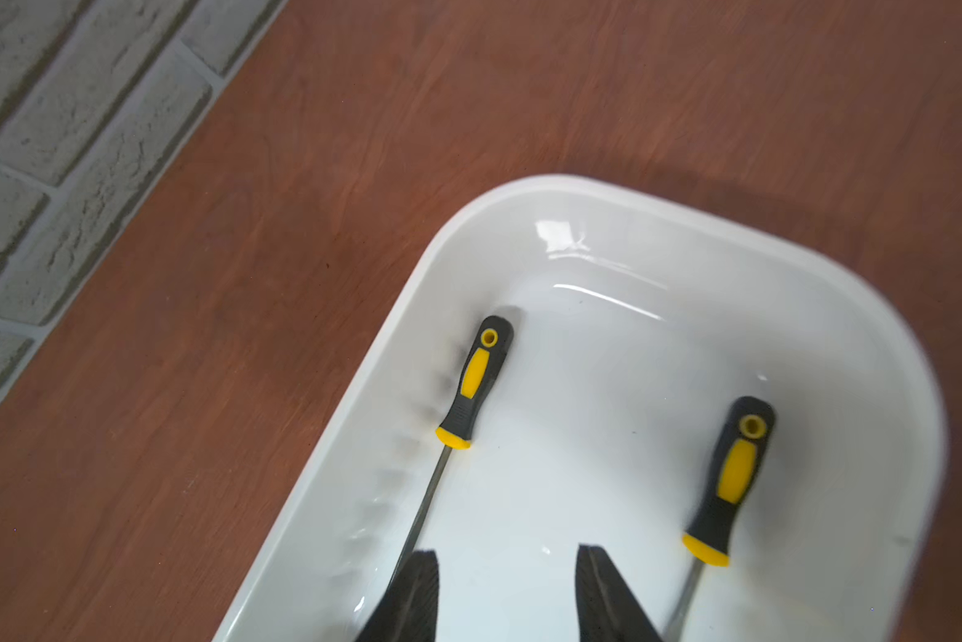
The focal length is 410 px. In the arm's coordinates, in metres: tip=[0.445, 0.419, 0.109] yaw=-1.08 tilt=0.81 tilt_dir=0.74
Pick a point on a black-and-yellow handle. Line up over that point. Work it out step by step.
Black-and-yellow handle: at (740, 448)
Going straight down, the gripper lands at: (569, 537)
Offset right in the picture ≈ 0.067 m
Offset up in the picture ≈ 0.032 m
Picture right, in the arm's axes = (cos(yaw), sin(yaw)) = (cos(-1.08), sin(-1.08)) = (0.471, -0.882)
Picture up, in the arm's axes = (-sin(yaw), cos(yaw)) = (0.882, 0.471)
Move = offset right × picture right + offset up × picture up = 0.067 × (0.471, -0.882) + 0.032 × (0.882, 0.471) = (0.060, -0.044) m
Target = tip + move = (0.445, 0.419) + (0.060, -0.044) = (0.505, 0.375) m
Distance to move = √(0.060² + (-0.044)²) = 0.074 m
Lined up before moving (within 0.02 m)? 0.074 ≥ 0.02, so no
